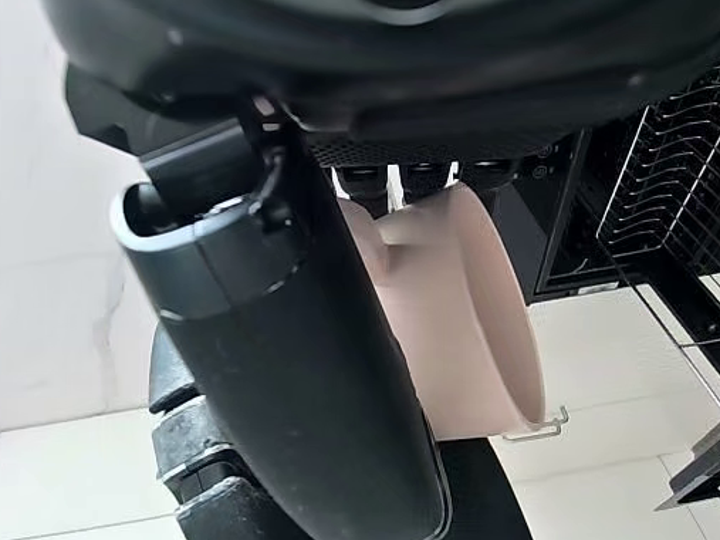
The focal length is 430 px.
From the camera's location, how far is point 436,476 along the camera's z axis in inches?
3.78

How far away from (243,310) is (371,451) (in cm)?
3.9

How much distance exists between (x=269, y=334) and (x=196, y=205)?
0.075 ft

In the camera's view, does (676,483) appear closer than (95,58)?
No

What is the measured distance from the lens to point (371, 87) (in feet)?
0.18

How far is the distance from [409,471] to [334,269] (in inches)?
1.84

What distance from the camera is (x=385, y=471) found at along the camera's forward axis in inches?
3.35

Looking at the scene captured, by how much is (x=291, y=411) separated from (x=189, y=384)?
0.298 feet

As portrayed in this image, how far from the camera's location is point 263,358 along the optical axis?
0.07 m

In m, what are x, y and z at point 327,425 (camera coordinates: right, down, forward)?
(-0.006, 0.028, 0.078)

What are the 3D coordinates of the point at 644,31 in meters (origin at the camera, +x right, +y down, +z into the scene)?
(0.032, -0.027, 0.048)

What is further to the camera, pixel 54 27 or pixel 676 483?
pixel 676 483

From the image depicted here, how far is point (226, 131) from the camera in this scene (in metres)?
0.06

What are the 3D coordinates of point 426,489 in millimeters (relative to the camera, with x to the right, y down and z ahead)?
(14, 47, 92)

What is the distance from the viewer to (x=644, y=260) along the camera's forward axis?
58.8 cm

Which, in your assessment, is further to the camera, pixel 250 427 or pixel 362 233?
pixel 362 233

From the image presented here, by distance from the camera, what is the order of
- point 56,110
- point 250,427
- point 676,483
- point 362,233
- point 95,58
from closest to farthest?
1. point 95,58
2. point 250,427
3. point 362,233
4. point 676,483
5. point 56,110

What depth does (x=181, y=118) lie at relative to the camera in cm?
6.1

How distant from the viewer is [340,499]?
84 millimetres

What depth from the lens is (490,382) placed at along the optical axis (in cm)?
13.2

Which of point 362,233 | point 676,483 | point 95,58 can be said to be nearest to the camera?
point 95,58

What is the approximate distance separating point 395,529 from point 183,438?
85 millimetres

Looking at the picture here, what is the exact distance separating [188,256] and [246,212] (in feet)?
0.03
